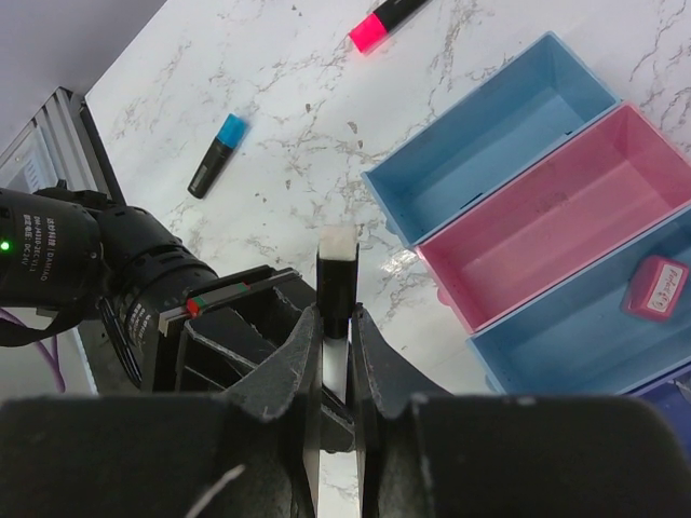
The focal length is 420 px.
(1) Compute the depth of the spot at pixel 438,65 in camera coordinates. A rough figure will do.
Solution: Around 16 inches.
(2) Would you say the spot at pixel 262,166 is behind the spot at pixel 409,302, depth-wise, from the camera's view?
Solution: Yes.
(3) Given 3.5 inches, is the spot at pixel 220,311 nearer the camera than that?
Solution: No.
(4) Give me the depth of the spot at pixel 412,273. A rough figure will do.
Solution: Around 15 inches.
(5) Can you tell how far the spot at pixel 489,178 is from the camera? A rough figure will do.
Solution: Around 14 inches.
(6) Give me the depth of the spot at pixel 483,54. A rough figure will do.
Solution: Around 15 inches.
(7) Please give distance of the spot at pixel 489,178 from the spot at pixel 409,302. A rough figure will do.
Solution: Around 5 inches.
